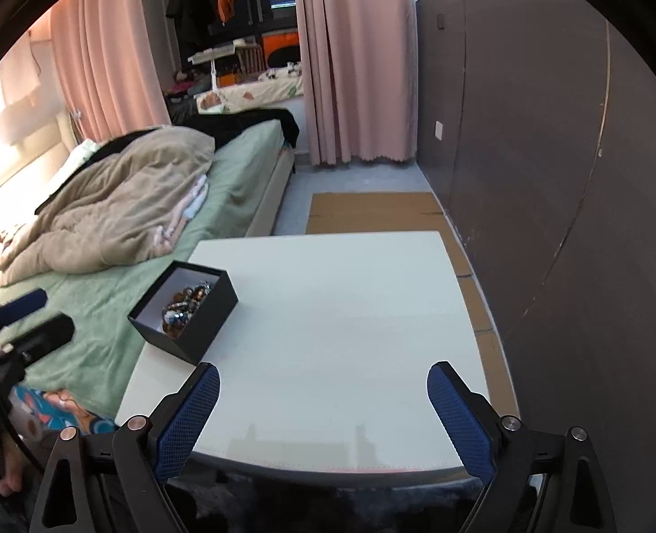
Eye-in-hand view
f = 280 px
**Question:** How long would a straight line from the spot at (505, 358) to the spot at (236, 88) be, in mm?
**Answer:** 2039

**Question:** How distant is the spot at (337, 75) from the spot at (395, 253), in mm?
**Answer:** 1426

**Question:** Can you tell how far the spot at (436, 293) is from the camera, in mm?
**Answer:** 352

**Question:** Please report the distance between the lens and the spot at (337, 75). Report lengths in mm.
**Answer:** 1330

**Question:** Is the spot at (236, 88) more in the foreground than the spot at (395, 253)? Answer yes or no.
**Answer:** no

**Question:** What's the z-distance of the spot at (178, 110) from the camera, in mm?
**Answer:** 1543

**Question:** What's the camera's distance to the spot at (121, 277), in mm?
**Answer:** 450

**Question:** Quick one: depth of the spot at (505, 358), in mm?
**Answer:** 702

